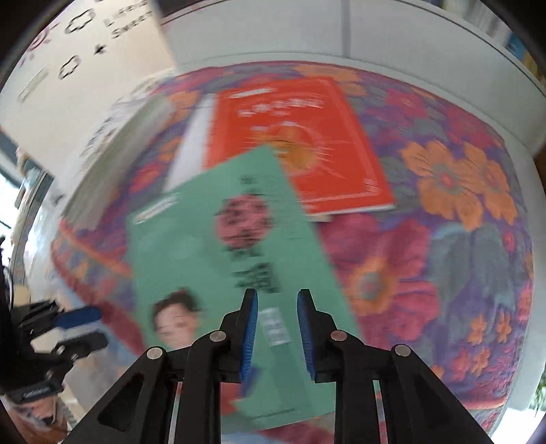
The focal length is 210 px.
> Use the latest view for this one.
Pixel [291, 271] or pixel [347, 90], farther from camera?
Pixel [347, 90]
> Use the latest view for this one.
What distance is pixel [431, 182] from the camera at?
About 17.7 cm
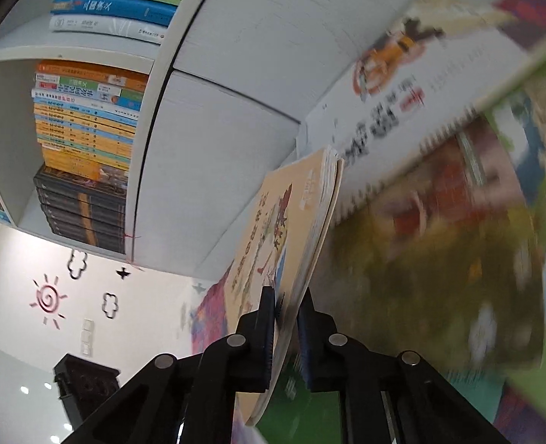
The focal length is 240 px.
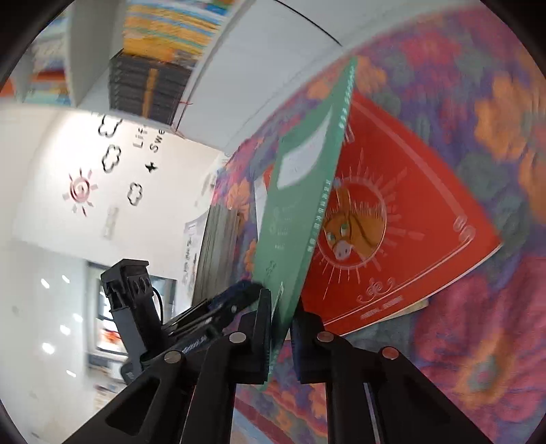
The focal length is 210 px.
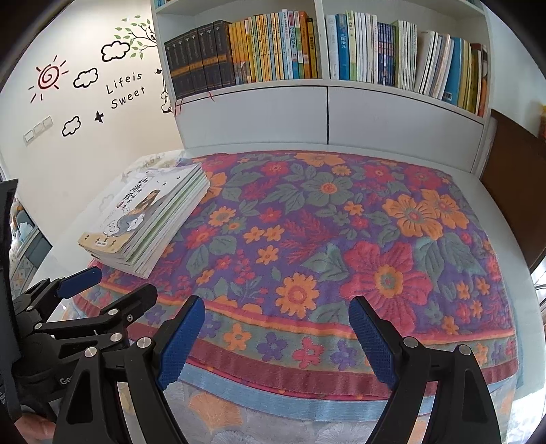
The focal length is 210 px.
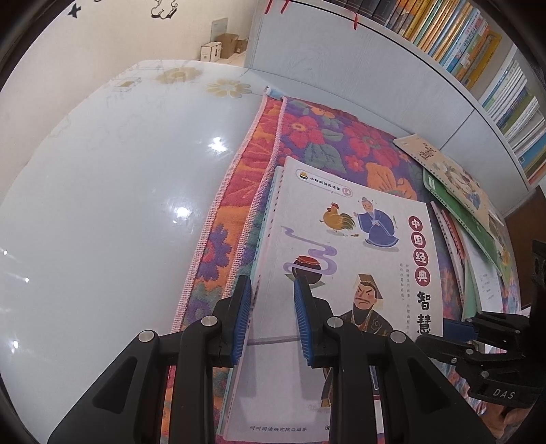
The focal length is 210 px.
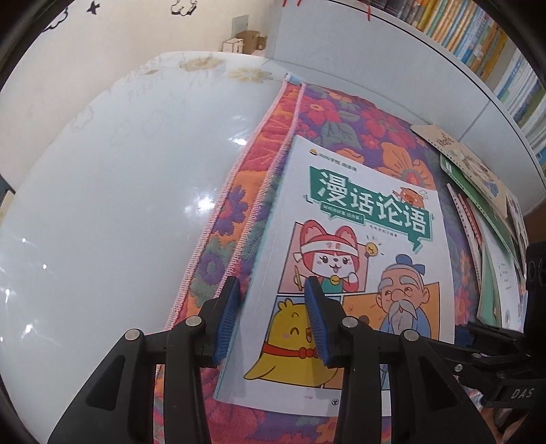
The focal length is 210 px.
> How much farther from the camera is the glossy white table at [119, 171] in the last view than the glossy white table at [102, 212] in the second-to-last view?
2.1 cm
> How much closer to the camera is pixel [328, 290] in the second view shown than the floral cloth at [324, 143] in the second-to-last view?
9.8 cm
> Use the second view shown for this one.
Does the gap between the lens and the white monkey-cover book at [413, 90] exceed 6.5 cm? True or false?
True
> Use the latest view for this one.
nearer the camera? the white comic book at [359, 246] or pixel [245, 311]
Pixel [245, 311]
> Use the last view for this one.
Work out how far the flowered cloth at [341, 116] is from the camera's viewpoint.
About 22.9 cm
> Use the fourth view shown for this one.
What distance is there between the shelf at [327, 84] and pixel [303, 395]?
About 60.8 cm
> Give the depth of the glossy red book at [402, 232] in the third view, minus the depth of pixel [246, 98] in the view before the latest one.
-14.8 cm
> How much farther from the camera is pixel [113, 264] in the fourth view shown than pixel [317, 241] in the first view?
8.2 cm
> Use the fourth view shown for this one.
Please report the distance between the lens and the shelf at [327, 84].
About 41.3 cm
